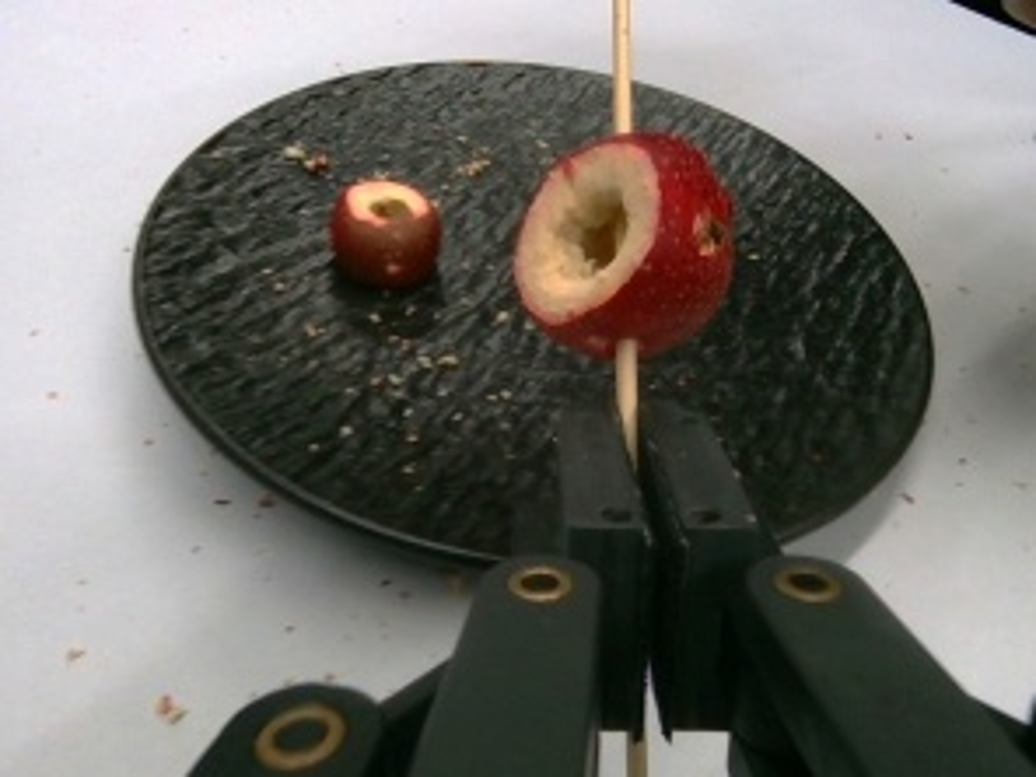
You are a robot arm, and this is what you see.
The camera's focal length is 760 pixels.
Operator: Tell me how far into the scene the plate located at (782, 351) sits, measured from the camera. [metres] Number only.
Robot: 0.204
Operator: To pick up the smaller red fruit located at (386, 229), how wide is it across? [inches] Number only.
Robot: 1.1
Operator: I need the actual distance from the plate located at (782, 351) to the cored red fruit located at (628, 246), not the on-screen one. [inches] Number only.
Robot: 5.1
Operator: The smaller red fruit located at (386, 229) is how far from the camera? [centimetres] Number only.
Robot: 19.4
